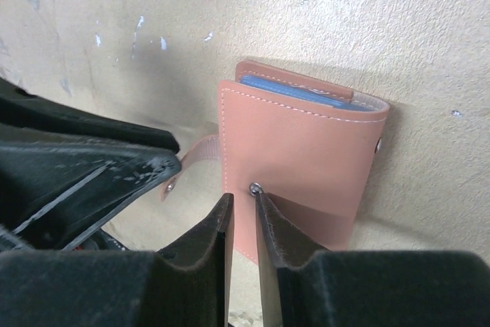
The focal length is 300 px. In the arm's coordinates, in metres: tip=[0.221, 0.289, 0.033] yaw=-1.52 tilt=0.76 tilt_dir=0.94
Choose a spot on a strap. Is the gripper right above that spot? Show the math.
Strap: at (205, 151)
Going straight down, the gripper lands at: (252, 192)
Error right in the picture ~ -0.037 m
Error up in the picture ~ 0.012 m
Picture right, in the arm's axes = (cos(yaw), sin(yaw)) = (cos(-1.52), sin(-1.52)) = (0.051, -0.999)
Picture up, in the arm's axes = (-sin(yaw), cos(yaw)) = (0.999, 0.051)
Move = error right * picture right + error up * picture up = -0.037 * (0.051, -0.999) + 0.012 * (0.999, 0.051) = (0.010, 0.038) m
Target = tip + move = (0.221, 0.289) + (0.010, 0.038) = (0.231, 0.327) m
Length of the move = sqrt(0.010**2 + 0.038**2) = 0.039 m
Lined up (within 0.02 m)? 0.039 >= 0.02, so no
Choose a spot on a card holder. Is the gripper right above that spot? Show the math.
Card holder: at (293, 144)
Going straight down, the gripper lands at: (252, 192)
Error right in the picture ~ 0.023 m
Error up in the picture ~ 0.032 m
Picture right, in the arm's axes = (cos(yaw), sin(yaw)) = (cos(-1.52), sin(-1.52)) = (0.051, -0.999)
Picture up, in the arm's axes = (-sin(yaw), cos(yaw)) = (0.999, 0.051)
Move = error right * picture right + error up * picture up = 0.023 * (0.051, -0.999) + 0.032 * (0.999, 0.051) = (0.033, -0.021) m
Target = tip + move = (0.221, 0.289) + (0.033, -0.021) = (0.254, 0.268) m
Length of the move = sqrt(0.033**2 + (-0.021)**2) = 0.039 m
Lined up (within 0.02 m)? 0.039 >= 0.02, so no
